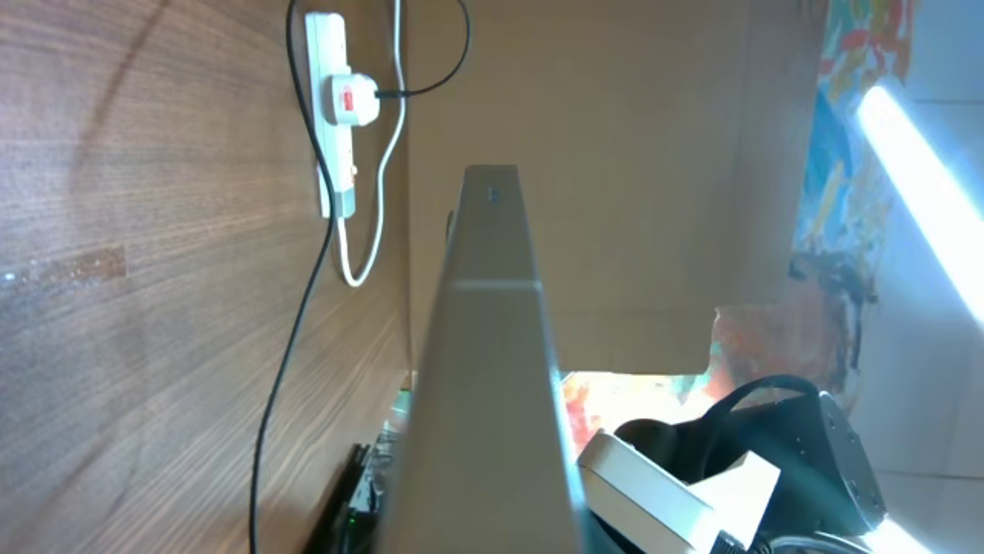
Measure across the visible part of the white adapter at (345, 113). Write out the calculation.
Actual size ≈ 6.5 cm
Opposite edges: (313, 116), (379, 111)
Size in the image = √((379 - 313)² + (116 - 111)²) = 66 px
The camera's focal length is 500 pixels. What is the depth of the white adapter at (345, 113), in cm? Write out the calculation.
Depth = focal length × actual size / size in the image = 500 × 6.5 / 66 = 49.2 cm
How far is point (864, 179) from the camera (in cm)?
239.5
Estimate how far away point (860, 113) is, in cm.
221.5
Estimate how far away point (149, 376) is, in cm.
28.1
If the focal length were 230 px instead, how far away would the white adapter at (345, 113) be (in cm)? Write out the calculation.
Depth = focal length × actual size / size in the image = 230 × 6.5 / 66 = 22.7 cm
